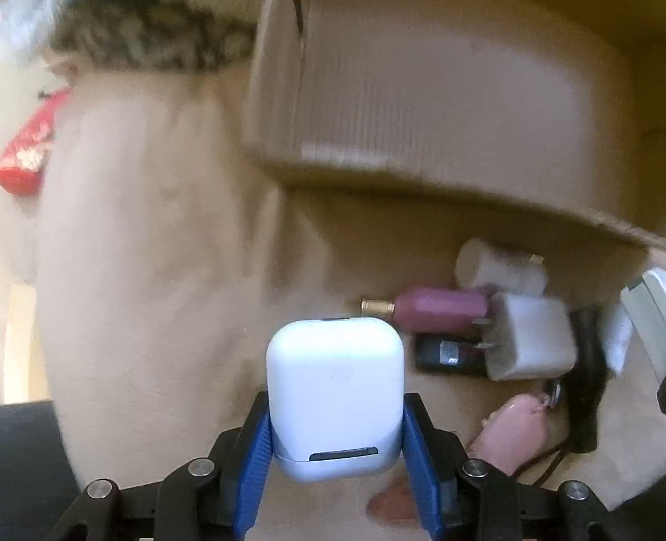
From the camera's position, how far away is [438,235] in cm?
16.4

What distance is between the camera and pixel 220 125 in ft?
0.557

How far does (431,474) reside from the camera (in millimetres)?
66

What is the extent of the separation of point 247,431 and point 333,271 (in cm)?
8.7

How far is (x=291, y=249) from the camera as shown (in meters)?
0.157

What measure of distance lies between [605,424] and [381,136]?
213mm

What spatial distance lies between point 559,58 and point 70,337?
1.114 feet

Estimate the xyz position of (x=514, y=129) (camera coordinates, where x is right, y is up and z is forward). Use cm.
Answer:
(10.4, 8.5, 17.4)

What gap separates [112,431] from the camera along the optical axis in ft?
0.434

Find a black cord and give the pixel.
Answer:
(587, 377)

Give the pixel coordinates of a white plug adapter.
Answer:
[530, 336]

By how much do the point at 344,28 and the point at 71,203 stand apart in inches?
7.15

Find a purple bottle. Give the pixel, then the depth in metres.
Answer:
(432, 309), 0.149 metres

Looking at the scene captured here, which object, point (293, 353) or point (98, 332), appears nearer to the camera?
point (293, 353)

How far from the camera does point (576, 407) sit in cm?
14.9

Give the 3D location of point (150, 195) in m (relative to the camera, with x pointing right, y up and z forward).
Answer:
(-0.093, 0.040, 0.159)

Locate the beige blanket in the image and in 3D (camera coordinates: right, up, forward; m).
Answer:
(142, 262), at (-0.092, 0.006, 0.152)

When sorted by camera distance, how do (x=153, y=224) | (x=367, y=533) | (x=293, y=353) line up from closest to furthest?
1. (x=293, y=353)
2. (x=367, y=533)
3. (x=153, y=224)

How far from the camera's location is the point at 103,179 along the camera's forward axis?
0.161 m

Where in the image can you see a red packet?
(28, 148)

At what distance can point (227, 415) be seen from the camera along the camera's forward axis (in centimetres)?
13.9

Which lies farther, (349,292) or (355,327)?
(349,292)

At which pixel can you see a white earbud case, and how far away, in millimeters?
(335, 394), 88 millimeters
